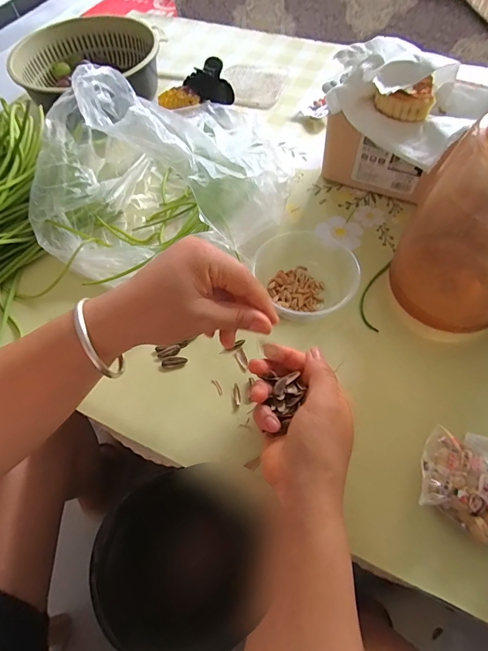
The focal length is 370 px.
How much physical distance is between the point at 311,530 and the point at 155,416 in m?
0.181

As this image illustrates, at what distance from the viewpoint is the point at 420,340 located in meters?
0.380

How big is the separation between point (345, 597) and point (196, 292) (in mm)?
210

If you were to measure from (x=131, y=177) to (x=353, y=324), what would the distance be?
341 millimetres

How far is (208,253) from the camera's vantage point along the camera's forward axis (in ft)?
0.836

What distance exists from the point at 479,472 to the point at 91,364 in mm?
310

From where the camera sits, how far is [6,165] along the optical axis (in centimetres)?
44.1

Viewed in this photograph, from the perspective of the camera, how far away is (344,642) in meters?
0.210

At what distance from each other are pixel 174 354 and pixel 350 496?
0.212 m

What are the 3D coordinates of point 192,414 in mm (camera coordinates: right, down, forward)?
(-50, 85, 354)

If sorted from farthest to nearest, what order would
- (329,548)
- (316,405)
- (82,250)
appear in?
(82,250)
(316,405)
(329,548)

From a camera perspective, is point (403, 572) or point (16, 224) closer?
point (403, 572)

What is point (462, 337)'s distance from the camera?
376 millimetres

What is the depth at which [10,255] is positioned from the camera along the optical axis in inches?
17.41

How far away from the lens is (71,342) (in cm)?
26.5

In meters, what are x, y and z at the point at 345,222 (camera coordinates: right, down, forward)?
(0.130, -0.132, 0.471)

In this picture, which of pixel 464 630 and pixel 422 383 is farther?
pixel 464 630

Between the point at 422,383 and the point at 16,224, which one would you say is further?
the point at 16,224

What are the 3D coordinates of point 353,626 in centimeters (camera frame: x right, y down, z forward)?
(6.4, 17.6, 21.5)

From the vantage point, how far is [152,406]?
359mm

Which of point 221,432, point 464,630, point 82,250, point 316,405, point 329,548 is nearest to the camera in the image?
point 329,548

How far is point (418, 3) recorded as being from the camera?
0.950 metres

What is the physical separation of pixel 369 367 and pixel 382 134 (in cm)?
25.7
